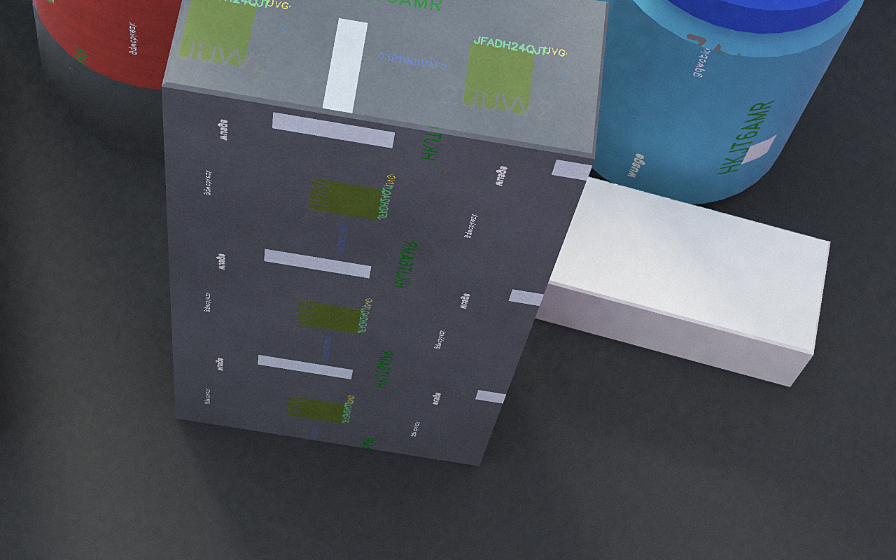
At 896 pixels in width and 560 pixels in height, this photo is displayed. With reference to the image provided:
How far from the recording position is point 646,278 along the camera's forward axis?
0.53m

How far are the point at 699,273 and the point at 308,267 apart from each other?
0.16 m

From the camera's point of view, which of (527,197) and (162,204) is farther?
(162,204)

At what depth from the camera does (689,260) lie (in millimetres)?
538

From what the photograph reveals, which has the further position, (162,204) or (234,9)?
(162,204)

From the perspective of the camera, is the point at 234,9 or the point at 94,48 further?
the point at 94,48

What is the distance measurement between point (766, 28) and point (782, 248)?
0.08 m

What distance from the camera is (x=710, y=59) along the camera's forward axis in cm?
49.9

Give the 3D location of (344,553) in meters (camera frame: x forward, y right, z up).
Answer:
(0.508, -0.030, -0.080)

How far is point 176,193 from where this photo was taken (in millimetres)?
402

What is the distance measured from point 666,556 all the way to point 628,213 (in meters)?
0.11

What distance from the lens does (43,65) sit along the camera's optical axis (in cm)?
56.2

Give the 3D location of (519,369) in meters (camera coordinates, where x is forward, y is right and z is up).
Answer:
(0.542, 0.022, -0.028)

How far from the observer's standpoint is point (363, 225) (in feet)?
1.33

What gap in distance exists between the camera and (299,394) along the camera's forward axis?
1.619 feet

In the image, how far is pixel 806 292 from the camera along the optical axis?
537 millimetres

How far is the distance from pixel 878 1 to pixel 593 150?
295 mm

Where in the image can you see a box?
(689, 282)
